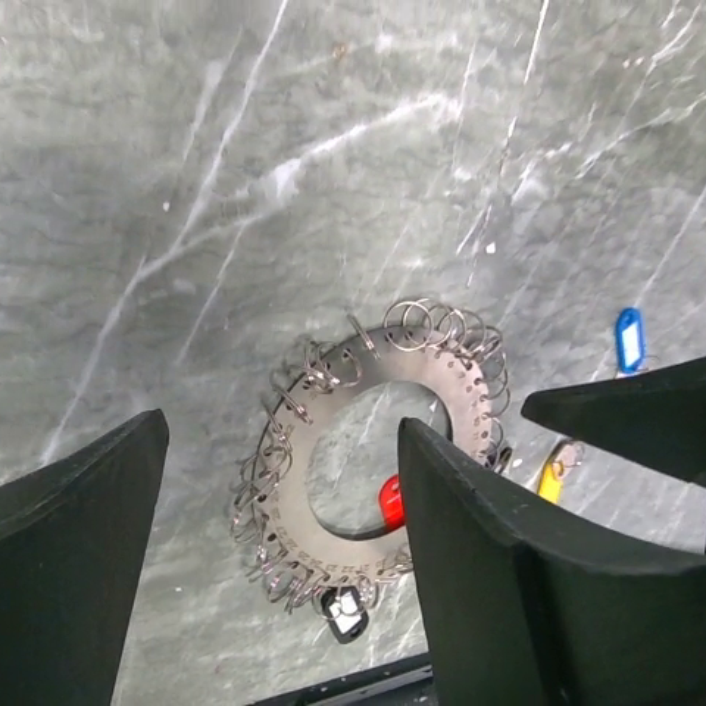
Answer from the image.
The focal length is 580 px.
Suppose the image is rotated 180 degrees. Which of the blue-tagged key @ [630, 327] or the red tag @ [387, 500] would end up nearer the top edge?
A: the red tag B: the blue-tagged key
=> A
Which way should the blue-tagged key @ [630, 327] be pushed to move it toward the middle of the photo, left or right?
A: left B: right
=> A
If you stuck a marker halfway between the yellow-tagged key @ [564, 456] and the red tag @ [387, 500], which side of the marker would the red tag @ [387, 500] be on, right or left?
A: left B: right
=> A
Someone behind the camera is looking at the red tag @ [387, 500]. Which way should they turn their head to see the yellow-tagged key @ [564, 456], left or right?
A: right B: left
=> A
